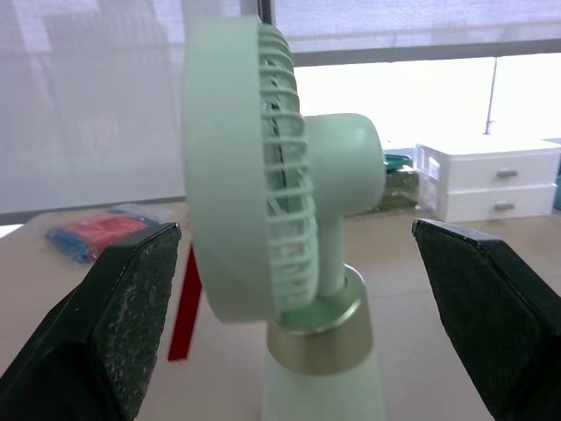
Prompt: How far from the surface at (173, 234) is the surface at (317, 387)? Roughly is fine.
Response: The actual distance between the surface at (317, 387) and the surface at (173, 234) is close to 13 centimeters.

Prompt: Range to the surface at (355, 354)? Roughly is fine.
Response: The surface at (355, 354) lies at roughly 18 centimeters from the camera.

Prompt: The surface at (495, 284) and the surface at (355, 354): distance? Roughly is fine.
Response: The Euclidean distance from the surface at (495, 284) to the surface at (355, 354) measures 13 centimeters.

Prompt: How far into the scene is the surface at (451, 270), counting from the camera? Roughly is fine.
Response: The surface at (451, 270) appears at a camera distance of 8 centimeters.

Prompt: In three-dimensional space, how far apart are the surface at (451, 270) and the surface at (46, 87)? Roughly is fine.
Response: In the real scene, the surface at (451, 270) and the surface at (46, 87) are separated by 83 centimeters, point to point.

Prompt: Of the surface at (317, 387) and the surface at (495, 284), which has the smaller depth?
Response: Between the surface at (495, 284) and the surface at (317, 387), the nearer to the camera turns out to be the surface at (495, 284).

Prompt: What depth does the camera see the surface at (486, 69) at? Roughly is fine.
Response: The estimated depth of the surface at (486, 69) from the camera is 83 centimeters.

